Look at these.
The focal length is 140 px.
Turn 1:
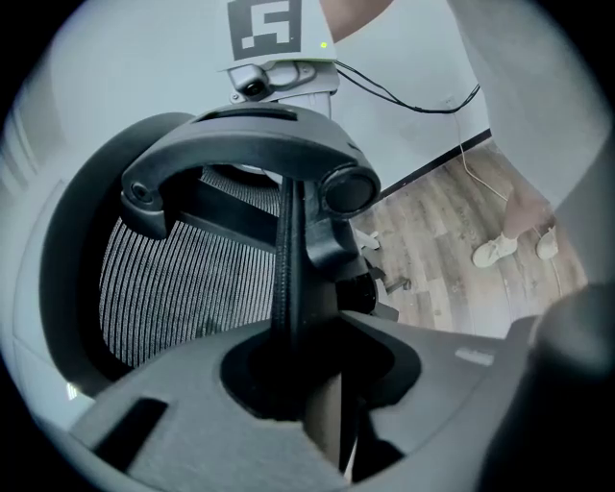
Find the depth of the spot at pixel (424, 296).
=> From the viewpoint of this photo, the spot at pixel (424, 296) is 28.3 in away.
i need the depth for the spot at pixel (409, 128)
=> The range from the camera to the spot at pixel (409, 128) is 23.7 in.
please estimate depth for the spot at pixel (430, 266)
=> Relative to the camera, the spot at pixel (430, 266) sits at a depth of 29.1 in.
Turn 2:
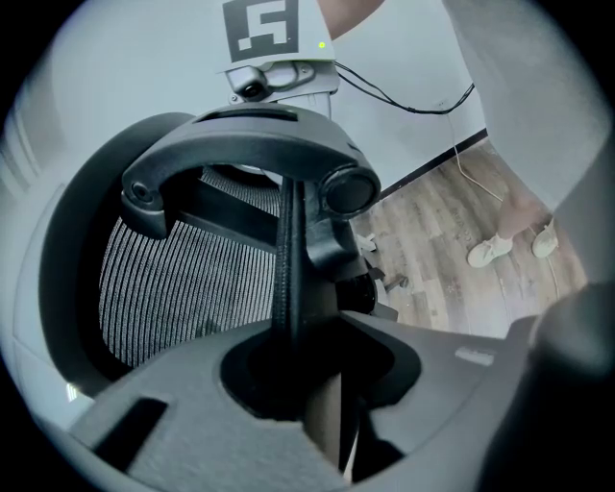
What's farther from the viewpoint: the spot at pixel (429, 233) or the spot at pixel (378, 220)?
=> Looking at the spot at pixel (429, 233) and the spot at pixel (378, 220), the one further back is the spot at pixel (378, 220).
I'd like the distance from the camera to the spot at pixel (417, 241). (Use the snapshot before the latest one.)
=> The camera is separated from the spot at pixel (417, 241) by 33.1 in.
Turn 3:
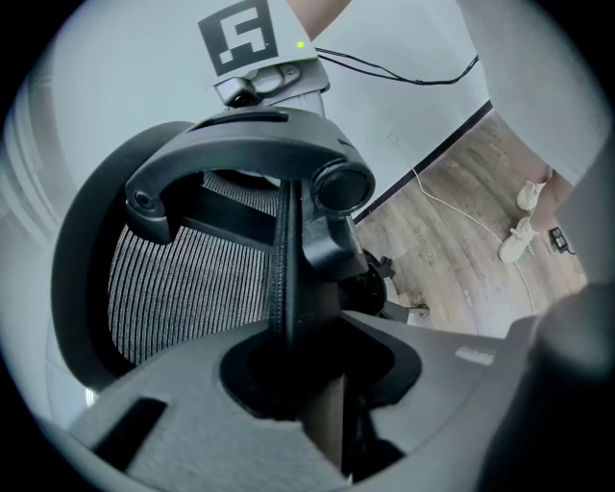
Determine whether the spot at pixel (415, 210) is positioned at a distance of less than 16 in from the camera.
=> No.
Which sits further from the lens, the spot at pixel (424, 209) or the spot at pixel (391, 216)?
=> Of the two, the spot at pixel (391, 216) and the spot at pixel (424, 209), the farther is the spot at pixel (391, 216).
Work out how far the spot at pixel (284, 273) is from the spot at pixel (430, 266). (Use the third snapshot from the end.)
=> The spot at pixel (284, 273) and the spot at pixel (430, 266) are 39.9 in apart.
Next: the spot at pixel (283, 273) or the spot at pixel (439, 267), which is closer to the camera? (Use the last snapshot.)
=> Measured from the camera, the closer of the spot at pixel (283, 273) and the spot at pixel (439, 267) is the spot at pixel (283, 273).
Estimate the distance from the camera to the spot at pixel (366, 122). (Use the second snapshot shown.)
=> Looking through the camera, the spot at pixel (366, 122) is about 25.0 in away.
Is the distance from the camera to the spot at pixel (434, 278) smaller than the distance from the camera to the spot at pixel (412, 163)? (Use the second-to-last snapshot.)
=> Yes.
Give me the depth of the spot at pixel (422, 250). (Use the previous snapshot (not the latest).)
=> Looking through the camera, the spot at pixel (422, 250) is about 31.7 in away.
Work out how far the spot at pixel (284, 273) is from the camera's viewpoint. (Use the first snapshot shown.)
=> The estimated depth of the spot at pixel (284, 273) from the camera is 3.1 in.
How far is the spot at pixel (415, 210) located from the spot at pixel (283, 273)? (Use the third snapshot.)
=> Between the spot at pixel (415, 210) and the spot at pixel (283, 273), the distance is 45.3 in.
